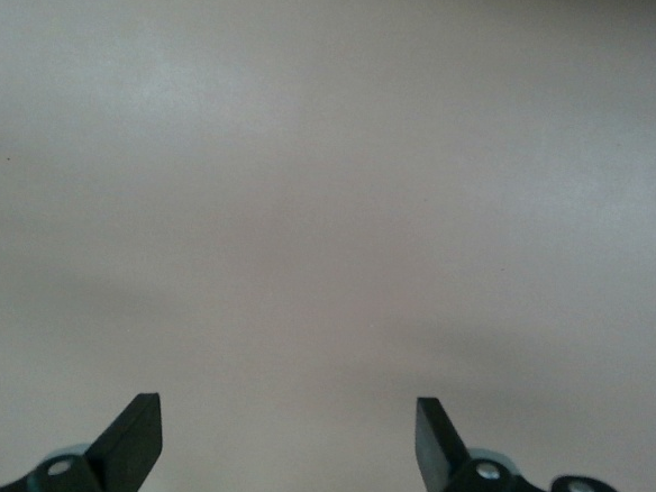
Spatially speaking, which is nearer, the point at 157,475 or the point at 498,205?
the point at 498,205

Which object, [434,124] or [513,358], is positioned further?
[513,358]

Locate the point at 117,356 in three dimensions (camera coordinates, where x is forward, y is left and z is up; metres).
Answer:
(0.564, 0.277, -0.146)

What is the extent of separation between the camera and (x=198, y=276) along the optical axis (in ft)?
1.793

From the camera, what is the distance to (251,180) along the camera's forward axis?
0.529 meters

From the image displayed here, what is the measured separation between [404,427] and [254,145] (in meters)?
0.407

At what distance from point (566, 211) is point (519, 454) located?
0.318 metres

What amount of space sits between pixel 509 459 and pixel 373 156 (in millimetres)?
430

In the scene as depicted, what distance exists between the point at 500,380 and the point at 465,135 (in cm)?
30.9

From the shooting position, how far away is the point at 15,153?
0.531 meters

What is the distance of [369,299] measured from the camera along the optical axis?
545 mm

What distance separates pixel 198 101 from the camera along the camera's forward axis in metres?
0.517

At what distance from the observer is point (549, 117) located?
50.9cm

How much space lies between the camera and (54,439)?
0.582 meters

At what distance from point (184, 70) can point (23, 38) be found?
0.200 meters

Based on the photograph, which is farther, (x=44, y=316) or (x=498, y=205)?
(x=44, y=316)

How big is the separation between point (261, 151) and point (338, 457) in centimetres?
41.0

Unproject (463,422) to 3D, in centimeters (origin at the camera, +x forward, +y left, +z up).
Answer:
(56.2, -17.5, -22.9)

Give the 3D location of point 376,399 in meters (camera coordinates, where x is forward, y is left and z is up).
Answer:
(0.562, -0.063, -0.198)

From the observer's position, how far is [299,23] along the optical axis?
50.2cm

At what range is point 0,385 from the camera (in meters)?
0.573

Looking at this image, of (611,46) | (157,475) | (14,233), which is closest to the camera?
(611,46)

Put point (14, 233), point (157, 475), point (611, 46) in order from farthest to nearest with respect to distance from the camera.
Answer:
point (157, 475), point (14, 233), point (611, 46)
